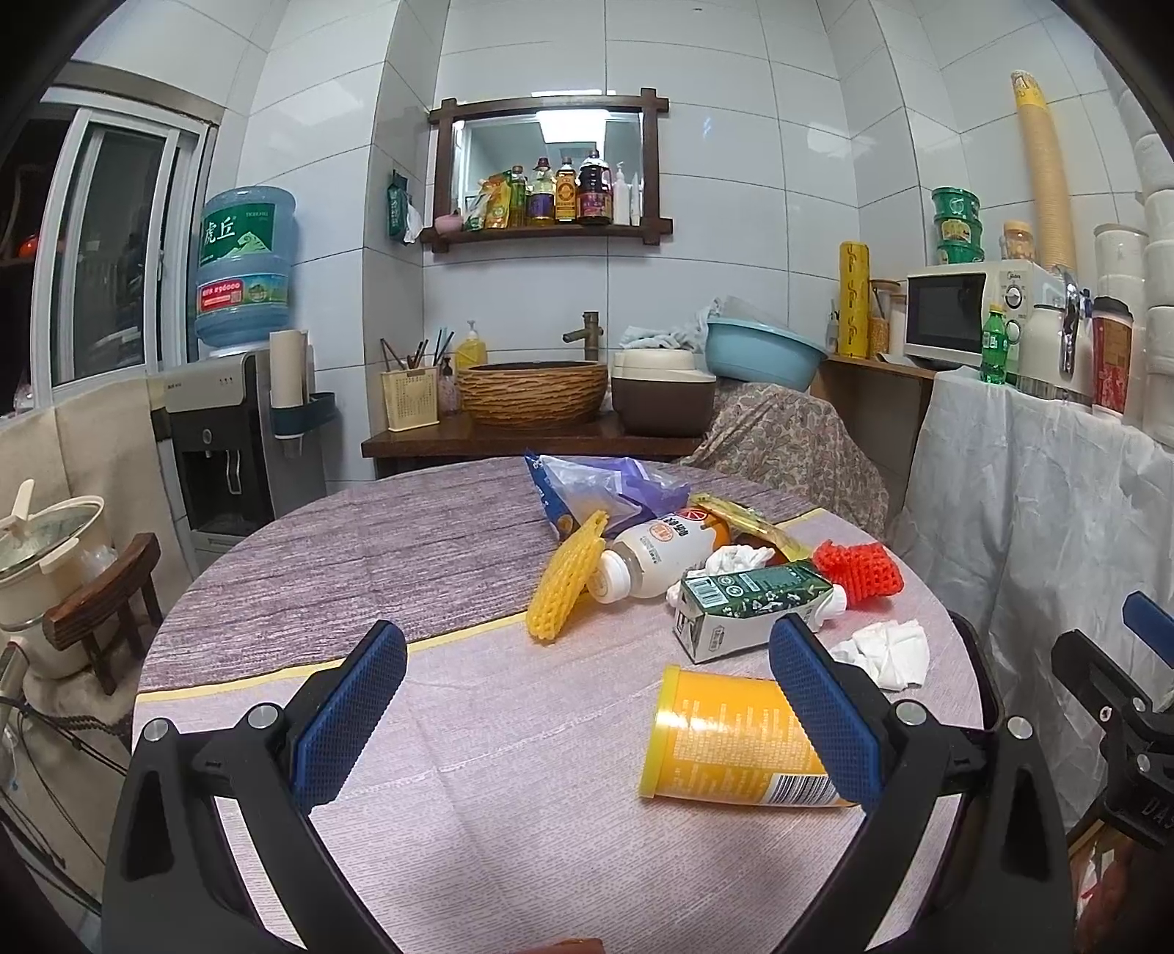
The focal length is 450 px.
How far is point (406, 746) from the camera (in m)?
0.212
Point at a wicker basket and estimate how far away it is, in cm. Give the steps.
Position in the image: (548, 392)
Opposite edges: (532, 363), (534, 426)
Span in pixels = √((534 − 532)² + (426 − 363)²) = 63 px
Real span ≈ 14.1 cm
Distance from the camera = focal length × real span / span in pixels = 450 × 14.1 / 63 = 100.7 cm
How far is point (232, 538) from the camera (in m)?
0.800
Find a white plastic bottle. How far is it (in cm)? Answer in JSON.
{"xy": [650, 555], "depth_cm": 34.2}
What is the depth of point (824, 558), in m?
0.348
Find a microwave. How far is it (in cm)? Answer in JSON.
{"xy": [952, 299], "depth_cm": 70.8}
